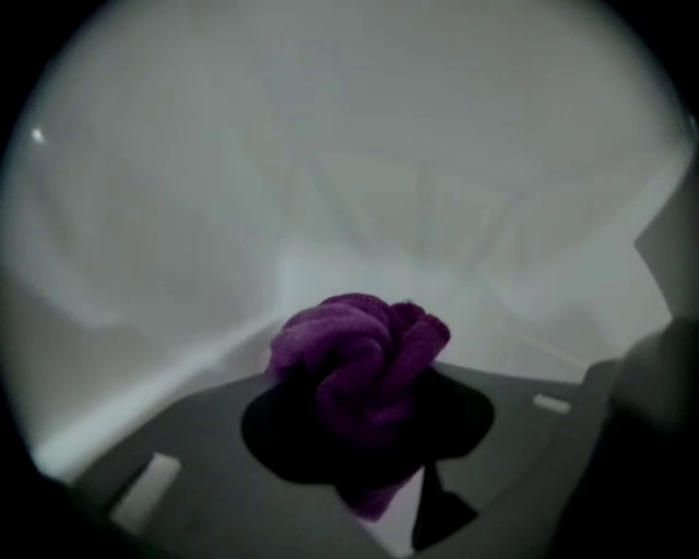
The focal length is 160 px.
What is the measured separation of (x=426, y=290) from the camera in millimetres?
126

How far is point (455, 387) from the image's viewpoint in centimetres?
6.6

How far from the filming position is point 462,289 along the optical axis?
0.127 m

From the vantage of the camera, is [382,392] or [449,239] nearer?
[382,392]

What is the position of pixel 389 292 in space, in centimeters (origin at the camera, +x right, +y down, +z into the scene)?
(2.6, 1.1, 12.3)

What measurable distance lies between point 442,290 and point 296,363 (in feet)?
0.397

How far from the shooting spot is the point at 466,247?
0.123m

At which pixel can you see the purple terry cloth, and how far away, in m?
(360, 360), 0.087 m

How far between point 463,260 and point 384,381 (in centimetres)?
11.3

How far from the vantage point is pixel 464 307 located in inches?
5.08

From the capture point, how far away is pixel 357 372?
0.278 feet

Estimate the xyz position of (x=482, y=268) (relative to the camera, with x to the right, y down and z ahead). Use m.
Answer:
(0.113, -0.008, 0.125)

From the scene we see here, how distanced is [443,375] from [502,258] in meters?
0.124

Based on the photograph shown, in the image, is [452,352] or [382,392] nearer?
[382,392]

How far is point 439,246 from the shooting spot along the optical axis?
12.2 cm

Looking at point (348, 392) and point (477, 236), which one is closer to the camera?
point (348, 392)

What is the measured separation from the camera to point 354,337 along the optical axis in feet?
0.304

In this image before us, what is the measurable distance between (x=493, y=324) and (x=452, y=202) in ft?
0.399
